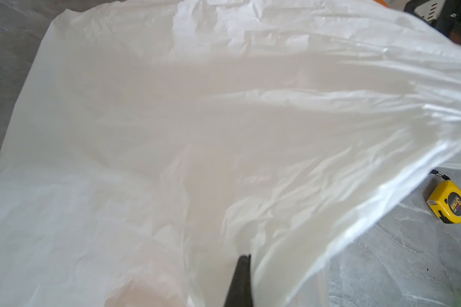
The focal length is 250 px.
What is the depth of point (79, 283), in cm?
20.9
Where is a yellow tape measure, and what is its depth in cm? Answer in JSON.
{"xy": [448, 201], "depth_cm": 40.1}
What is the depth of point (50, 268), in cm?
20.9
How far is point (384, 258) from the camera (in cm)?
36.5
